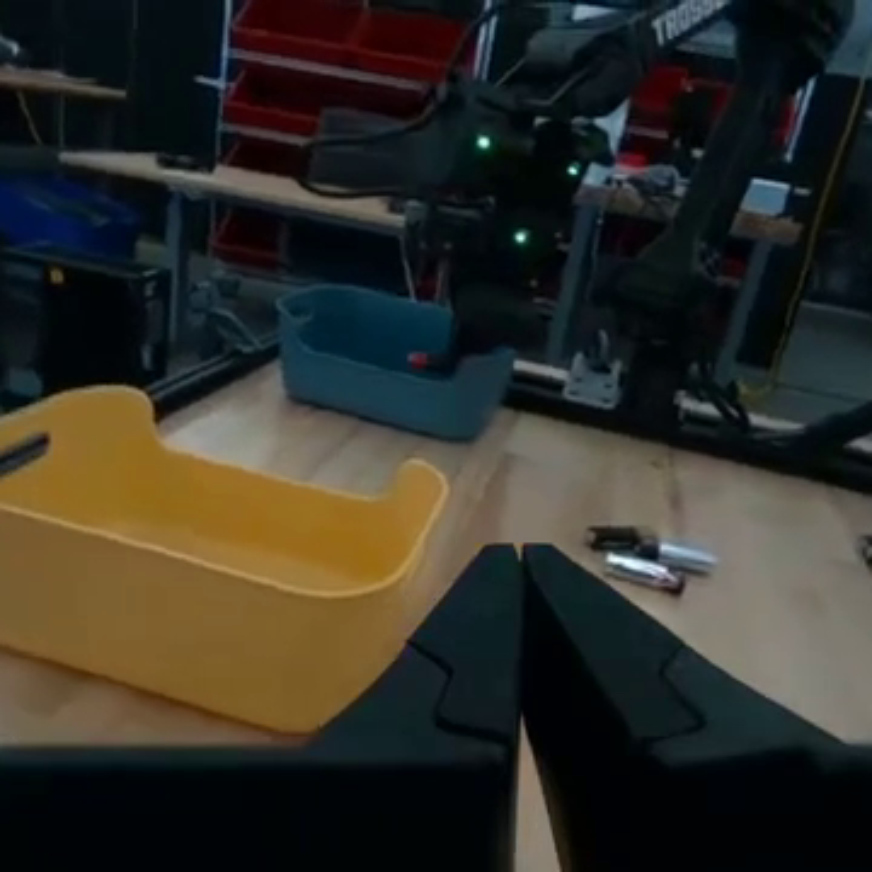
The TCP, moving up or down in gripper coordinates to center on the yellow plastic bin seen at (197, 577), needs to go 89 mm down.
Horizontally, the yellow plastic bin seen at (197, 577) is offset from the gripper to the left.
